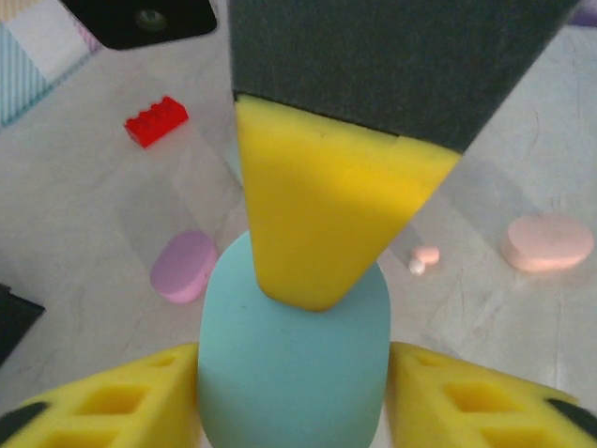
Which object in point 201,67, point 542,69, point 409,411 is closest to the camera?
point 409,411

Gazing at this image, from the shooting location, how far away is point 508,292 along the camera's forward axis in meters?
0.28

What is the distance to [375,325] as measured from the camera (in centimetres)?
7.8

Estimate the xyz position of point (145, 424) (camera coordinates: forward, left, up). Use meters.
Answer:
(0.055, 0.023, -0.030)

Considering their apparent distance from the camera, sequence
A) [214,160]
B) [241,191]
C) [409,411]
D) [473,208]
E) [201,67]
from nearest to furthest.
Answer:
1. [409,411]
2. [473,208]
3. [241,191]
4. [214,160]
5. [201,67]

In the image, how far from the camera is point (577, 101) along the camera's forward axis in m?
0.39

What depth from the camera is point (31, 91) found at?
492 mm

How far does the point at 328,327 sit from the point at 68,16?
25.17 inches

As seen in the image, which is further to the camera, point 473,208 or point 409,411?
point 473,208

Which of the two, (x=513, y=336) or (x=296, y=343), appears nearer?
(x=296, y=343)

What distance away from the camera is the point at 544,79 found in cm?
41.8

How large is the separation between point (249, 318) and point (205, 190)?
302 millimetres

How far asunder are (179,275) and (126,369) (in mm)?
218

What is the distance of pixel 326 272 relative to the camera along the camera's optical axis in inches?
2.78

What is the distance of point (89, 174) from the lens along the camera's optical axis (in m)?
0.39

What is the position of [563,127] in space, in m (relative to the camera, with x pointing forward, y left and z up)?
(0.372, -0.267, 0.097)

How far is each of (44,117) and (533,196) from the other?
0.56m

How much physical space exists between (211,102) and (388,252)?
0.928ft

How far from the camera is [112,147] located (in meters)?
0.41

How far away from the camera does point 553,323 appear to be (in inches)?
10.28

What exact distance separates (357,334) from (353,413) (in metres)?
0.02

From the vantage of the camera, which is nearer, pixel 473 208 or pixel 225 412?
pixel 225 412

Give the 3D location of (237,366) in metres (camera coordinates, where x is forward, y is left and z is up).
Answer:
(0.076, 0.013, -0.030)
